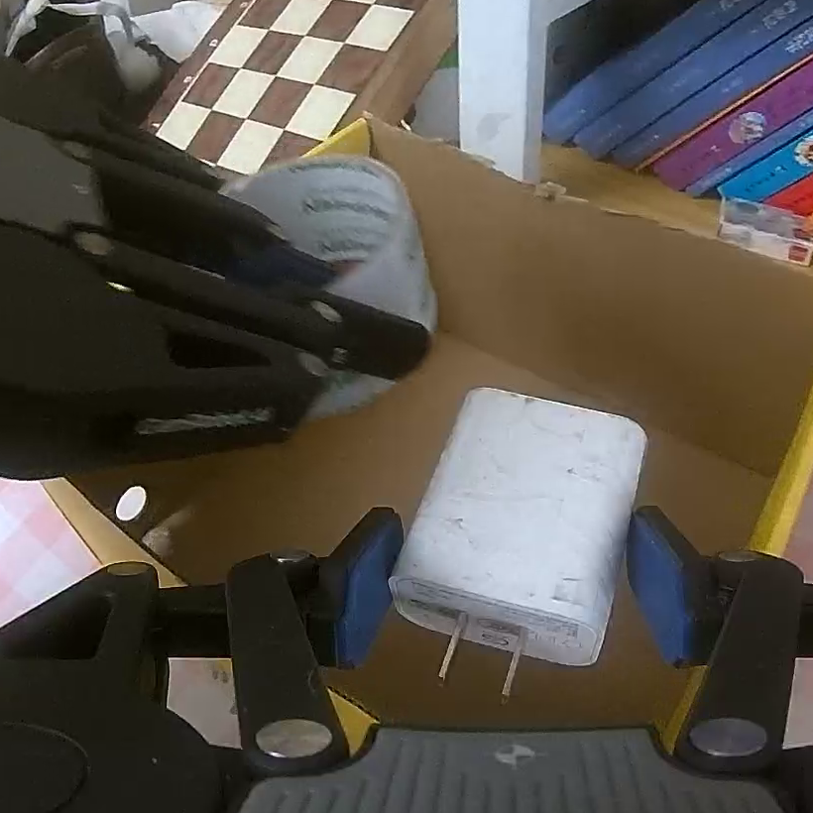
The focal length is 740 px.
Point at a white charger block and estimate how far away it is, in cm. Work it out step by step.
Position in the image: (521, 525)
Opposite edges: (423, 498), (622, 548)
Size in the image = √((622 - 423)² + (548 - 498)²) = 205 px
True size ≈ 3.8 cm
Distance = focal length × true size / size in the image = 740 × 3.8 / 205 = 13.7 cm
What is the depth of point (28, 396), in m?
0.088
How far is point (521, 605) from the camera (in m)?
0.121
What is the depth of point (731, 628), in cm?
7.7
